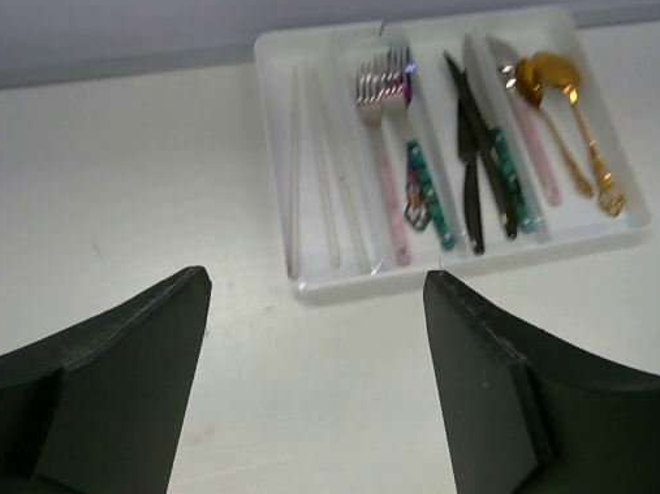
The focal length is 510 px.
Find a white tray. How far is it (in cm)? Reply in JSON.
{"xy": [576, 226], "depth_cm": 50.1}
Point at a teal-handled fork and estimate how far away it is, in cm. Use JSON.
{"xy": [425, 209], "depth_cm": 49.7}
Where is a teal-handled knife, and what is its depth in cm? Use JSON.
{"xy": [471, 60], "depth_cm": 55.3}
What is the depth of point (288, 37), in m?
0.523
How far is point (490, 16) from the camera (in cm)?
54.9
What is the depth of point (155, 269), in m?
0.474
